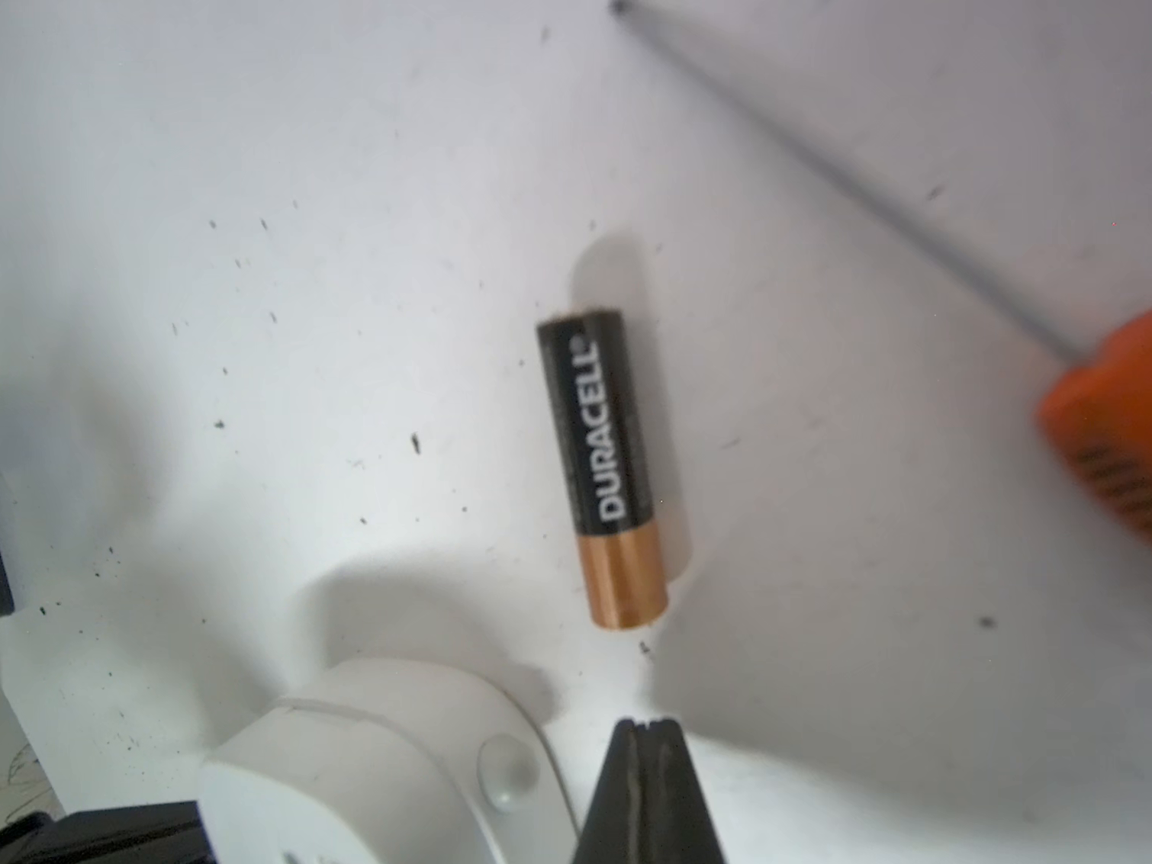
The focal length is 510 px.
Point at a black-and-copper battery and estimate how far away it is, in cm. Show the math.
Position in the image: (583, 341)
Edges: (577, 313), (636, 626)
Span in pixels = sqrt((636 - 577)^2 + (626 - 313)^2) = 319 px
True span ≈ 4.9 cm
Distance = focal length * true span / span in pixels = 510 * 4.9 / 319 = 7.8 cm
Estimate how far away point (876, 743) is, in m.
0.09
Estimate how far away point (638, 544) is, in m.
0.09
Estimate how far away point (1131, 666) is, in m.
0.07
